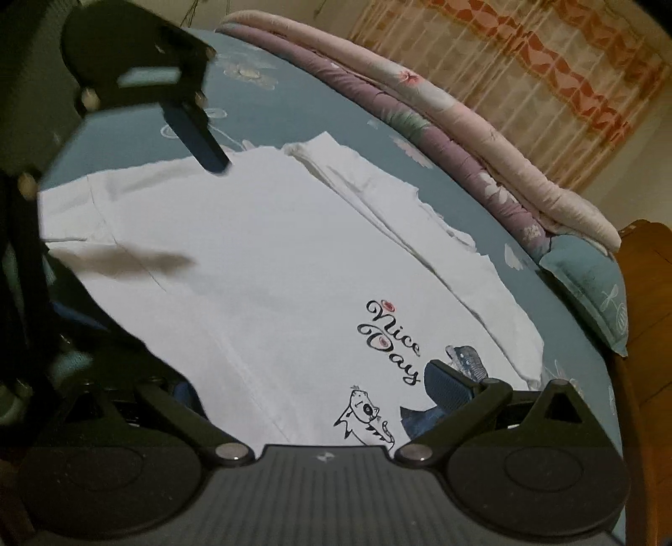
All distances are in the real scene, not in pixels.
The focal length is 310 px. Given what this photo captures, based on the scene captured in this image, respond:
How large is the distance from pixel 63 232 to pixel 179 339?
0.385 feet

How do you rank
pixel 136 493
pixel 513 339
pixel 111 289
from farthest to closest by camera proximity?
pixel 513 339 → pixel 111 289 → pixel 136 493

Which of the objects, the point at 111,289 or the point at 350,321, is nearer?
the point at 111,289

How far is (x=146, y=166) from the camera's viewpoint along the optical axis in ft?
0.758

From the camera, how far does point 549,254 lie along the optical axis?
729 millimetres

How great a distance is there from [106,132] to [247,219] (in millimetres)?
195

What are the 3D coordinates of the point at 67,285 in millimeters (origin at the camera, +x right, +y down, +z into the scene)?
(-153, -1, 140)

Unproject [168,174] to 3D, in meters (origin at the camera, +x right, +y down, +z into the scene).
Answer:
(-0.139, -0.101, 0.241)

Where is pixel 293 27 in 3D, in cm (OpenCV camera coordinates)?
(-12.7, -106.5, 94.2)

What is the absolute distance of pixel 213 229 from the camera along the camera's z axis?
229 millimetres

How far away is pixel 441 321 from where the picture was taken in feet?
0.999

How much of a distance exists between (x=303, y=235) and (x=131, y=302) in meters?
0.165

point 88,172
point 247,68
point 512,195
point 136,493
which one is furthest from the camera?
point 512,195

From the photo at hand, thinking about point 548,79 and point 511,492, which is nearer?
point 511,492

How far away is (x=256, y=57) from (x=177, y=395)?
1045 mm

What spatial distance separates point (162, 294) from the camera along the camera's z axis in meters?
0.174

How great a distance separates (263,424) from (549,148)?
2586 mm

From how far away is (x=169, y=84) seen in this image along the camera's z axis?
0.340 ft

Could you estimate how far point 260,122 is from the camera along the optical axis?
16.48 inches

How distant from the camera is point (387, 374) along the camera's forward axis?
0.224m

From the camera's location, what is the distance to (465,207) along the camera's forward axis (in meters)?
0.710

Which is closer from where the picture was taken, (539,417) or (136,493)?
(136,493)

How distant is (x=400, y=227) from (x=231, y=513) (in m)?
0.388
